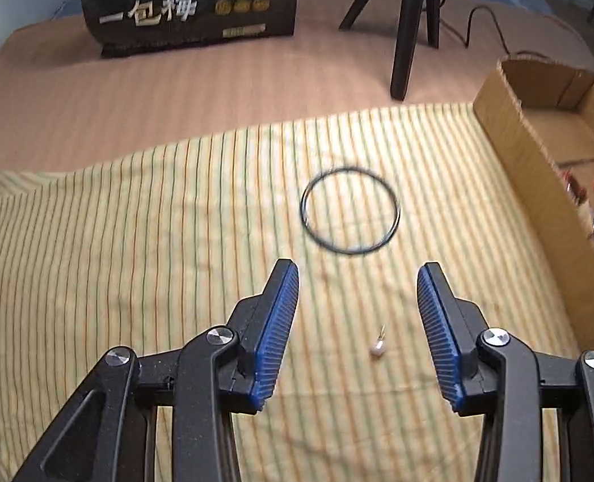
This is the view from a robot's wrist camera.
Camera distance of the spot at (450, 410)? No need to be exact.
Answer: I'd estimate 7 inches.
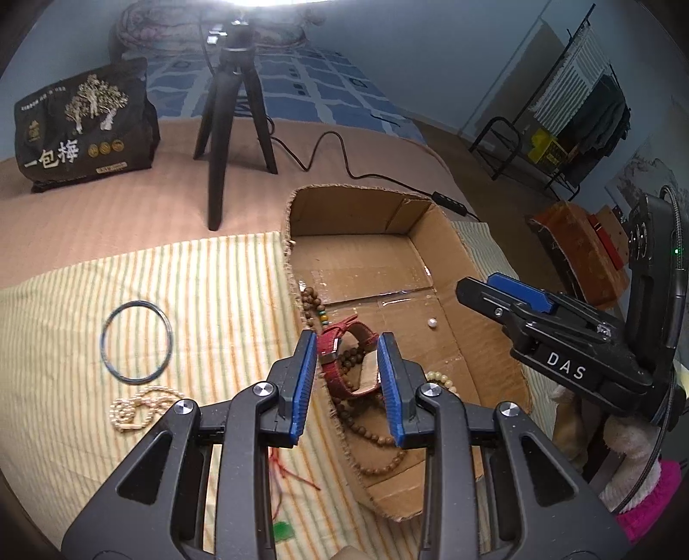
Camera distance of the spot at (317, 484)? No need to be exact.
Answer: I'd estimate 6 inches.
